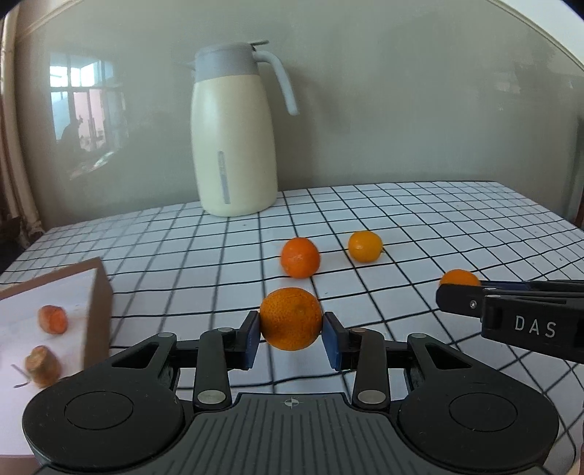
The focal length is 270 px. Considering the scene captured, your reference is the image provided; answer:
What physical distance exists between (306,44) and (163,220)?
42.5 cm

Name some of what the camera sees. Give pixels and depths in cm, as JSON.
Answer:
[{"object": "rough-skinned orange mandarin", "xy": [291, 319], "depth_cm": 13.4}, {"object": "cream thermos jug", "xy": [233, 146], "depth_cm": 36.4}, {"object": "brown cardboard box", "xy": [98, 311], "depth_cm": 18.5}]

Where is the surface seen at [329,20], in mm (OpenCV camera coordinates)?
(74, -455, 390)

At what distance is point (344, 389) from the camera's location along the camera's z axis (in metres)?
0.160

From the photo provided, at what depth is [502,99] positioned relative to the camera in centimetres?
48.2

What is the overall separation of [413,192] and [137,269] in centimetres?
48.5

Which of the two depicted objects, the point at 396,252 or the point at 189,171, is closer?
the point at 396,252

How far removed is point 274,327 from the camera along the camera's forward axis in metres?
0.135

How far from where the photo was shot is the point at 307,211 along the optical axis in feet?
1.372

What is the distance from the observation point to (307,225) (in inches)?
14.82

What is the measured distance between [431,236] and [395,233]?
5.2cm

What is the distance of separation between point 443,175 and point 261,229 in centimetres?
47.6

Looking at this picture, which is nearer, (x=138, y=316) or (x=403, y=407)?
(x=403, y=407)

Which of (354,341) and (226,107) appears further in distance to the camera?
(226,107)

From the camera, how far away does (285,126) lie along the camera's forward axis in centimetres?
48.8

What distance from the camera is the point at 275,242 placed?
13.33 inches

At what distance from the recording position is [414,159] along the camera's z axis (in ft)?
1.788

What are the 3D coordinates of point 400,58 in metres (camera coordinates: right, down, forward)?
(0.229, -0.408, 0.436)
